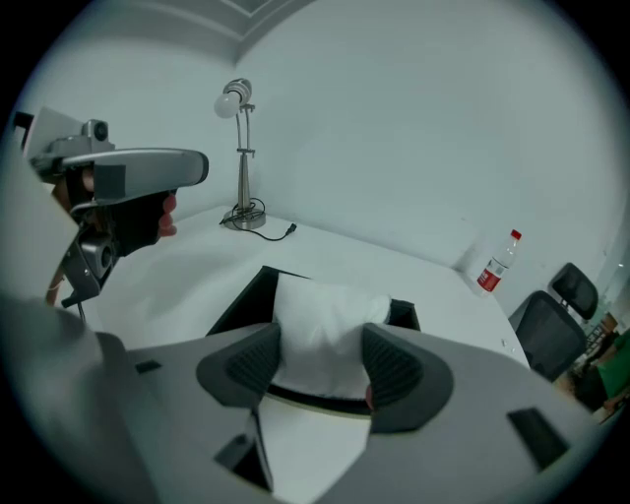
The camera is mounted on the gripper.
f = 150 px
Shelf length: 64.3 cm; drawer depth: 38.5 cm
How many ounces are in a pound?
16 ounces
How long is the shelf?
The shelf is 64.3 cm long.
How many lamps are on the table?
There is one lamp on the table.
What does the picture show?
A gripper holds something white and soft over a dark box on a white table, with a lamp, a bottle and another hand-held gripper nearby.
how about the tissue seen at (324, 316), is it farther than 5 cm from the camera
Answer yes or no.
yes
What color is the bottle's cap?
The bottle's cap is red.
